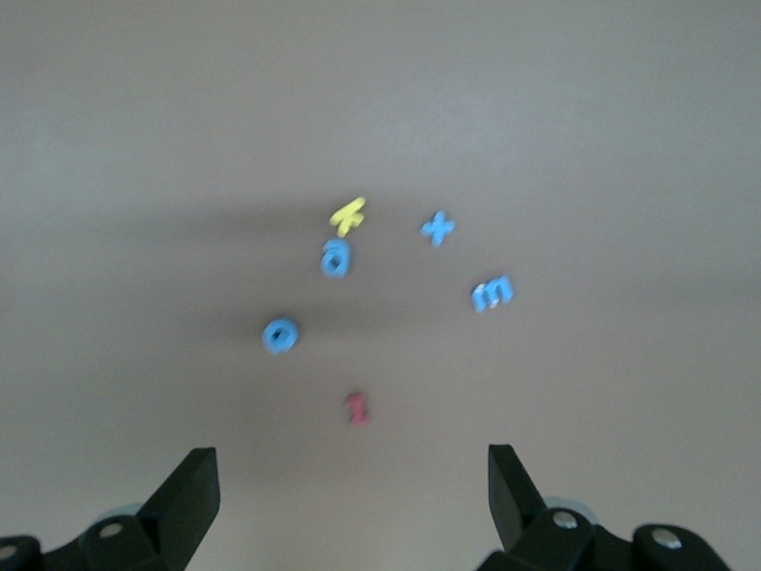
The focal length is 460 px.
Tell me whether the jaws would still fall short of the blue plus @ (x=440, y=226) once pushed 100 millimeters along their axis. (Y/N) Y
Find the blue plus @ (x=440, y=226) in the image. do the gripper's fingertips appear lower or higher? lower
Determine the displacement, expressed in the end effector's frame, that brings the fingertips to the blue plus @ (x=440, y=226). 6.8 centimeters right; 8.5 centimeters up; 28.6 centimeters forward
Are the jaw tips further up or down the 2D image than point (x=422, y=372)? down
